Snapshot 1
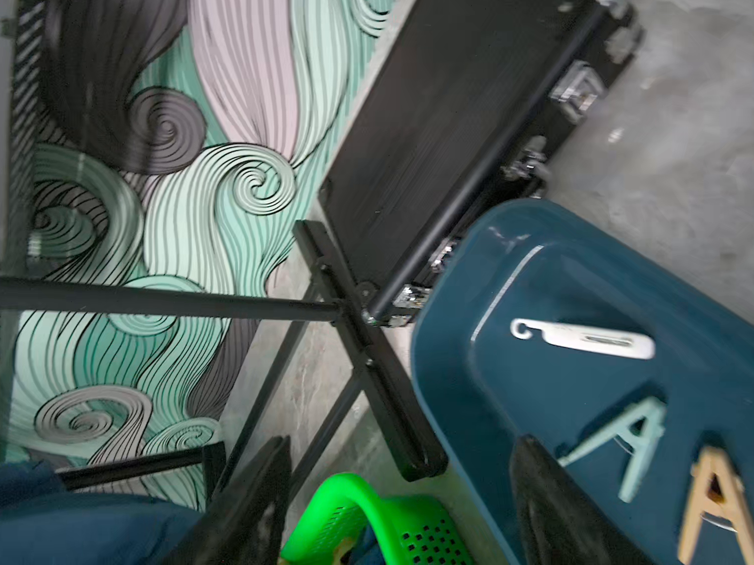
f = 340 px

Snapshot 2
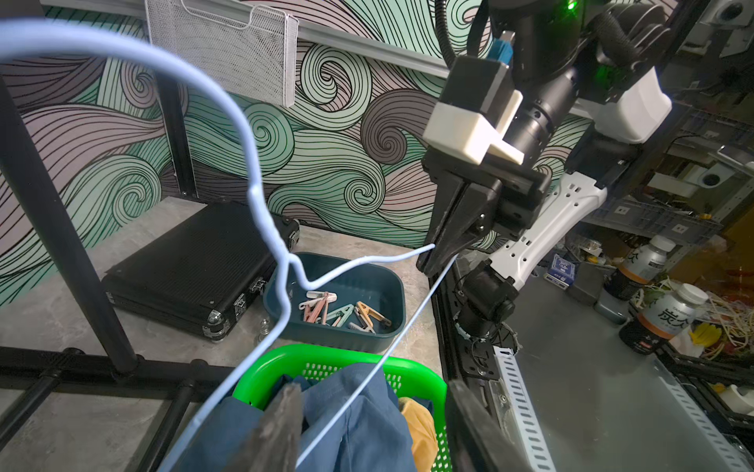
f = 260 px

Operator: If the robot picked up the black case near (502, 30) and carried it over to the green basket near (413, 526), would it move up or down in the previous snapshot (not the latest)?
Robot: down
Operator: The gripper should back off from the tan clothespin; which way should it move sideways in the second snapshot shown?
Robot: right
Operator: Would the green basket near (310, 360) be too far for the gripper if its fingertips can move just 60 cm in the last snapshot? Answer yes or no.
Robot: no
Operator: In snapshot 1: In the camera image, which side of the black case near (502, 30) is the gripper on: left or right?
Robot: left
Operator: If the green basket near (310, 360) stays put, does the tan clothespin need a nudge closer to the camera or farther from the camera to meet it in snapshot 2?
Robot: closer
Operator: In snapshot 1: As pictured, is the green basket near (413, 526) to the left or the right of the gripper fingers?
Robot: right
